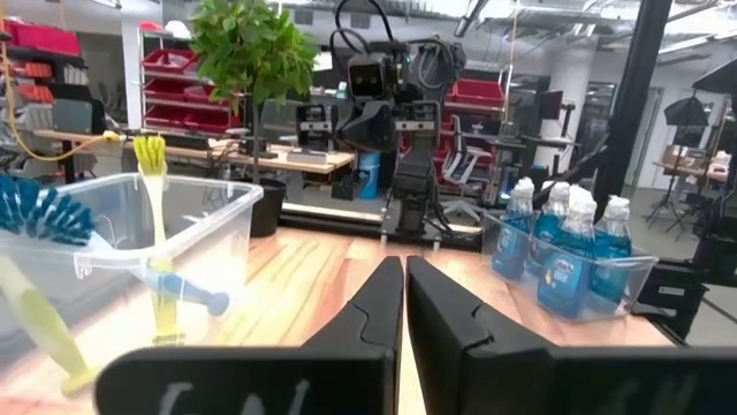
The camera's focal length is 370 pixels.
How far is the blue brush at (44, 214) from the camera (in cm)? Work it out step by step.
True size ~ 3.3 cm
Edges: (40, 238), (49, 189)
Size in pixels = sqrt((49 - 40)**2 + (238 - 189)**2) = 50 px
Distance = focal length * true size / size in pixels = 370 * 3.3 / 50 = 24.4 cm
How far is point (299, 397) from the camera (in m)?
0.035
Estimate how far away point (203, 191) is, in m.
0.482
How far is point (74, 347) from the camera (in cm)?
28.1
